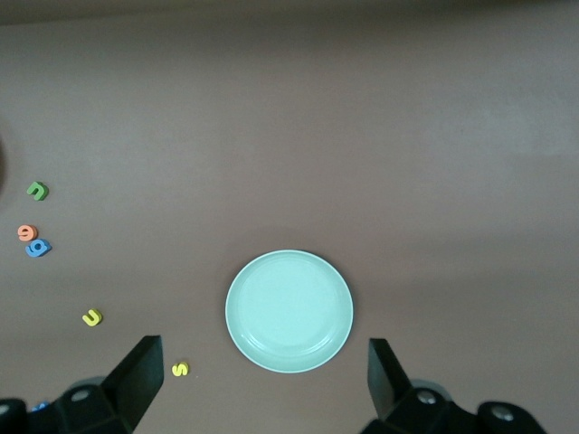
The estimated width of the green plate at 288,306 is 20 cm.
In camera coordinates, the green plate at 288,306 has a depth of 56 cm.
